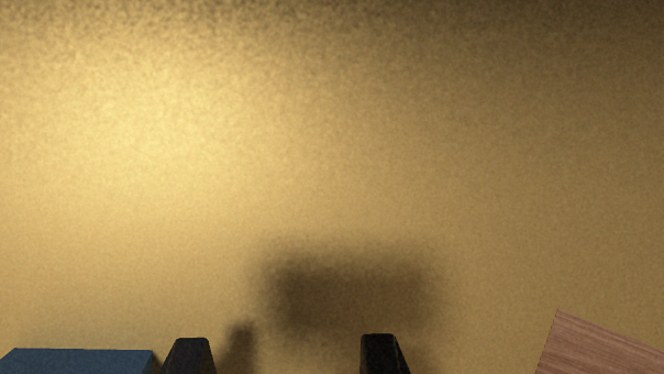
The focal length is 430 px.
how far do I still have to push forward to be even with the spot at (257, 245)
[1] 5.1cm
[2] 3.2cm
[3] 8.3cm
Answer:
1
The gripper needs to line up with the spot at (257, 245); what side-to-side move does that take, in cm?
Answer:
1.4cm left
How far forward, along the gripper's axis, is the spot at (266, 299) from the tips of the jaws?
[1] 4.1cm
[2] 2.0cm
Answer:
1
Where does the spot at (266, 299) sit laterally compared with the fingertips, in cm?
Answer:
1.1cm left
